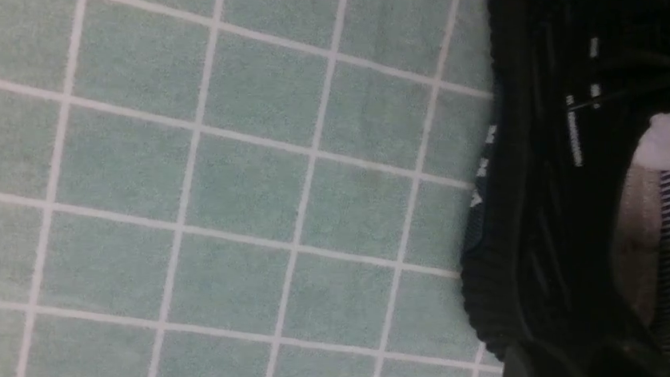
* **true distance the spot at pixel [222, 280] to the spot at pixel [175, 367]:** 4.0 cm.
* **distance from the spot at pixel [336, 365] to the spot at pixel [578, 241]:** 11.2 cm.
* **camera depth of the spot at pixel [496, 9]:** 30.2 cm.
